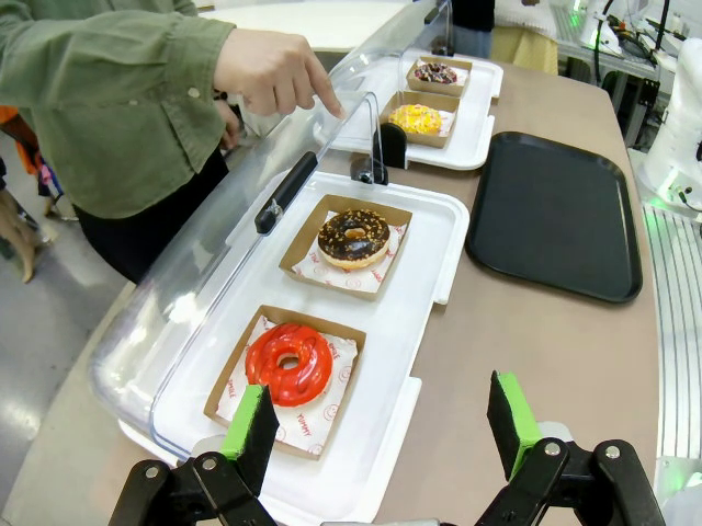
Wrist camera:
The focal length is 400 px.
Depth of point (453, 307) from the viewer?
Somewhere near 0.467 meters.

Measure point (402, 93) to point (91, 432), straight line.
Just about 1.629 meters.

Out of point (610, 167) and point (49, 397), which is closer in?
The nearer one is point (610, 167).

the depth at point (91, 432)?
The depth is 1.278 meters.

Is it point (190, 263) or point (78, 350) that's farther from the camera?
That would be point (78, 350).

